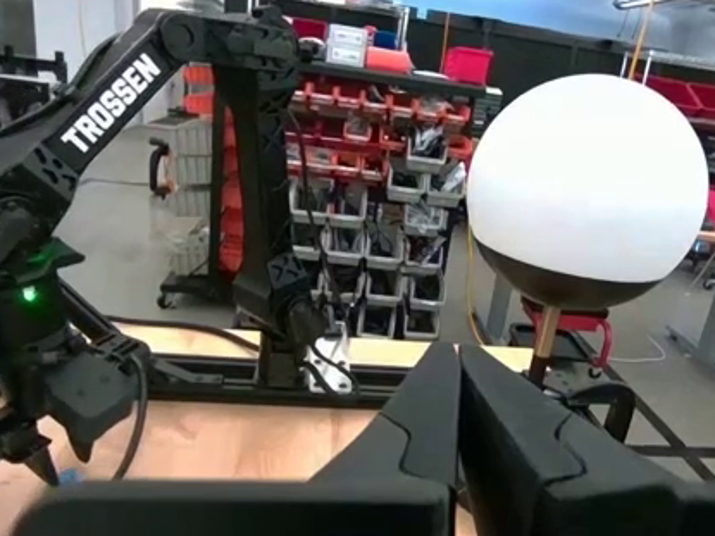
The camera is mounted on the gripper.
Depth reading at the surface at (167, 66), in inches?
17.7
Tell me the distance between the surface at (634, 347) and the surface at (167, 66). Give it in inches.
118.1
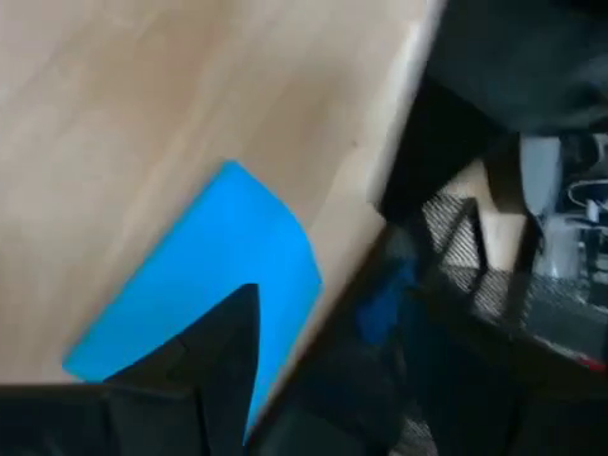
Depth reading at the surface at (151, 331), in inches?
4.7
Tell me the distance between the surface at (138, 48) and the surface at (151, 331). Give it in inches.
3.1
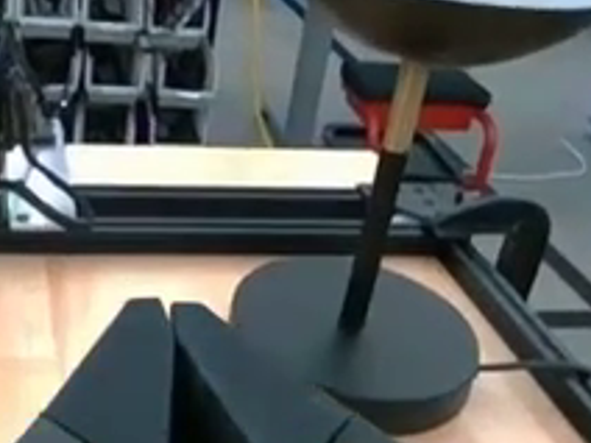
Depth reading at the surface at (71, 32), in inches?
85.0
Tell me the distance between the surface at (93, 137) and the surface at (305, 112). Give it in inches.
28.5
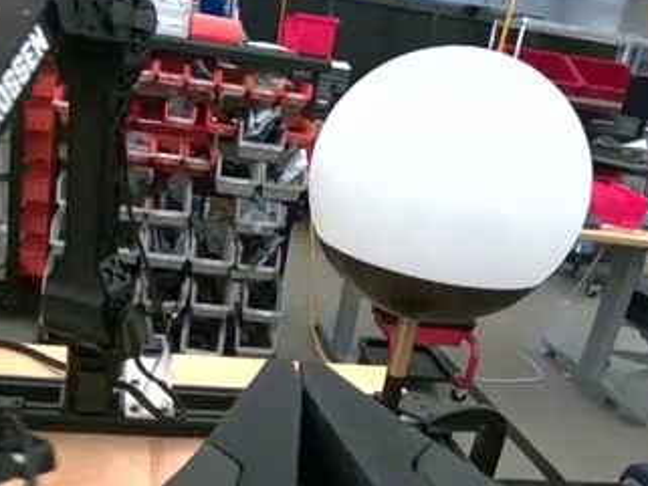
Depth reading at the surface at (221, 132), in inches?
86.5
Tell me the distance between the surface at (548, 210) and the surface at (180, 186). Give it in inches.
74.3
